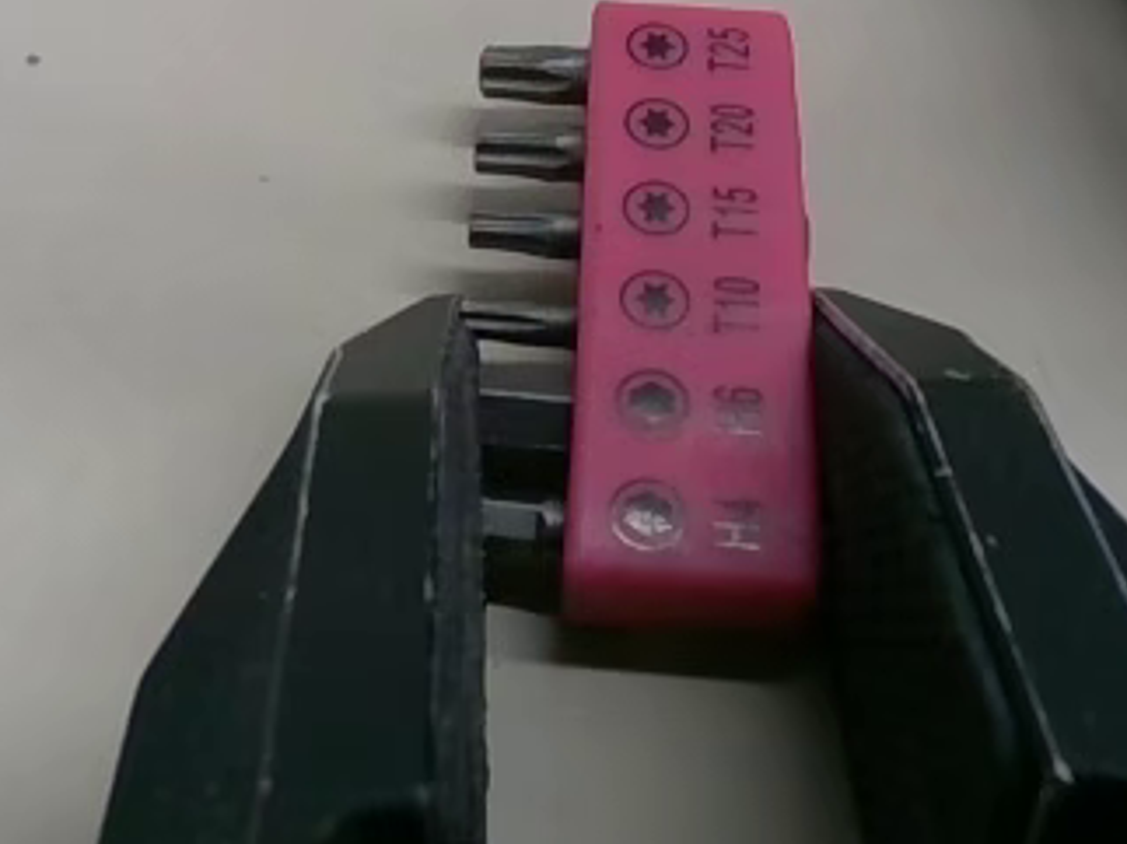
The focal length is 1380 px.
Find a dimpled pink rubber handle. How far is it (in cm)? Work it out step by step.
Pixel: (698, 443)
Opposite edges: (579, 315), (810, 315)
Size in the image = 810 - 579 = 231 px
Physical size ≈ 1.6 cm
Distance from the camera = focal length * physical size / size in the image = 1380 * 1.6 / 231 = 9.6 cm
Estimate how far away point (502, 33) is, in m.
0.114
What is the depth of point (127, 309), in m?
0.101
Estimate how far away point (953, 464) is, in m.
0.070
